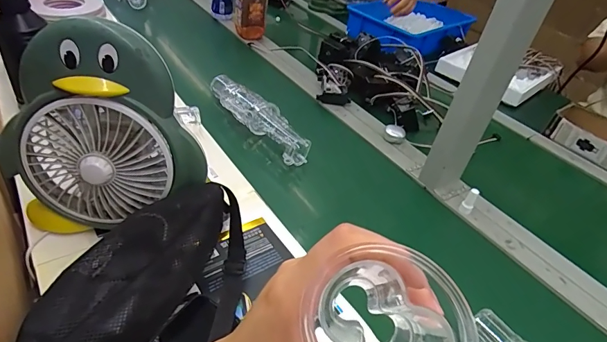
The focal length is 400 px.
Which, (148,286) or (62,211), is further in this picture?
(62,211)

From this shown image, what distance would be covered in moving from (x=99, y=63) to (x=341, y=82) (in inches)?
24.11

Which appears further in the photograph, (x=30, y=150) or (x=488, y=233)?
(x=488, y=233)

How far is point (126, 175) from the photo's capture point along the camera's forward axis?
0.497 m

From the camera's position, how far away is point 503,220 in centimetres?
73.1

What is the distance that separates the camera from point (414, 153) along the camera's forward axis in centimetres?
85.6

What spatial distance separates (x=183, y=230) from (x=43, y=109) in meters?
0.216

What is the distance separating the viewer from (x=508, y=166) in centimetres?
142.2

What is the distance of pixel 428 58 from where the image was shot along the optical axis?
1252 millimetres

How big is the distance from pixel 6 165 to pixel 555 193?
4.929ft

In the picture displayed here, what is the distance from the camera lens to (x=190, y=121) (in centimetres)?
75.2

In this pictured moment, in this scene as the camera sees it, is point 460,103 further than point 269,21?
No

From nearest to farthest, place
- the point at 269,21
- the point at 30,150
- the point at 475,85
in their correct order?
the point at 30,150 → the point at 475,85 → the point at 269,21

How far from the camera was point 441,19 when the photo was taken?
1479mm

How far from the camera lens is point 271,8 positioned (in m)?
1.443

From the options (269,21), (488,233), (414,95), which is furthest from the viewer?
(269,21)

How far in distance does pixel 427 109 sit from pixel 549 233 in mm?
867

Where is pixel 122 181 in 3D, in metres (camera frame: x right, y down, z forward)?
(-0.235, 0.013, 0.502)

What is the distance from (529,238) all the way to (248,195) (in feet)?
1.584

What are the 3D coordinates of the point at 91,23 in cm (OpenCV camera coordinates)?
(-22.6, -15.6, 40.6)

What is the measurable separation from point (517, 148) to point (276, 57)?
85.2cm

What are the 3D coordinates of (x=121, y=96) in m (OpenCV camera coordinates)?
(-0.211, -0.086, 0.448)

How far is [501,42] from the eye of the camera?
1.935ft
